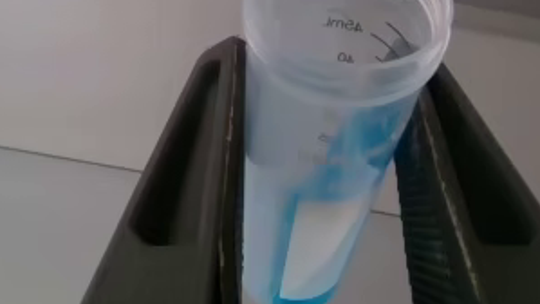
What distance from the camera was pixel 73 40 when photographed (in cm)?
90.0

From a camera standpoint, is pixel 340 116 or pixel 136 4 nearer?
pixel 340 116

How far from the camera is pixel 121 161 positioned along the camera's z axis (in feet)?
3.45

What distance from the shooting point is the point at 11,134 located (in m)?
1.02

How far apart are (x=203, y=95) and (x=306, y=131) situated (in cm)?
2.0

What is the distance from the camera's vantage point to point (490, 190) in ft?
0.29

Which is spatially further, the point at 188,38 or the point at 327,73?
the point at 188,38

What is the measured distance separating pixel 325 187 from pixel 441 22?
3.7 cm

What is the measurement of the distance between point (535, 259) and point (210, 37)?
0.84 m

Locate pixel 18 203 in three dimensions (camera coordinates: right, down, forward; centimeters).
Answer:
(-45.1, 9.0, 105.3)

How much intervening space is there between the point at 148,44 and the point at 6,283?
0.51 m

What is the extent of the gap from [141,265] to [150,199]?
0.01 metres

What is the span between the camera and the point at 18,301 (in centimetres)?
105.3

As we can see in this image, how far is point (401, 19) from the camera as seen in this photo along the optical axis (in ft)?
0.34

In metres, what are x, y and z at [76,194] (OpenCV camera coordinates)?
(-0.349, 0.074, 1.061)

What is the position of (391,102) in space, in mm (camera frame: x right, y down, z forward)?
(19, -8, 94)

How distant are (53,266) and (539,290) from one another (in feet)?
3.56

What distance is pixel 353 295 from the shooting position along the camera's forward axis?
1.09 meters

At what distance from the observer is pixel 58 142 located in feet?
3.38

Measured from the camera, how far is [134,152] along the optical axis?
103.7cm
